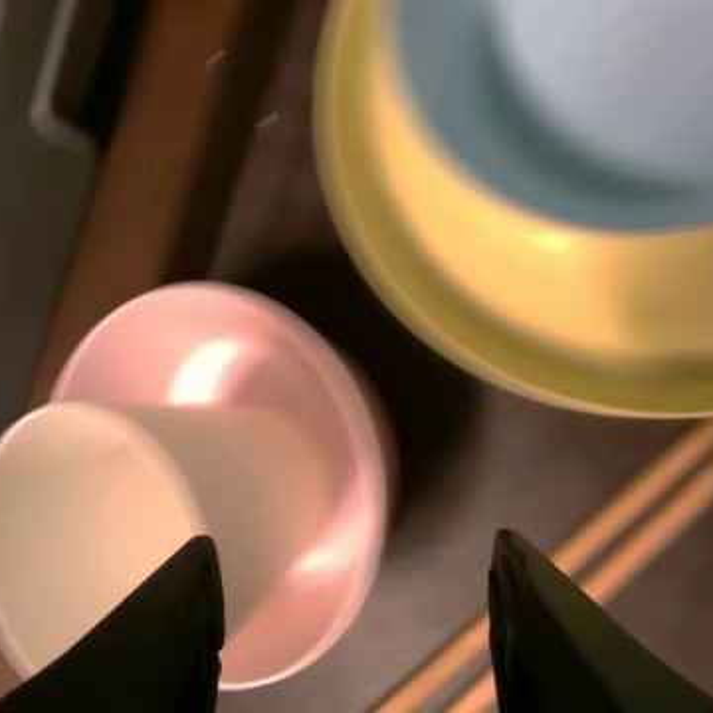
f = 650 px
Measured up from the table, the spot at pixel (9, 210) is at 3 cm.
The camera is 20 cm above the table.
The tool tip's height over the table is 12 cm.
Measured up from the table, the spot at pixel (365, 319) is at 0 cm.
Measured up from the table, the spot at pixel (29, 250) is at 2 cm.
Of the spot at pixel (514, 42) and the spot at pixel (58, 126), the spot at pixel (514, 42) is lower.
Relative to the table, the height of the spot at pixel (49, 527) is 7 cm.
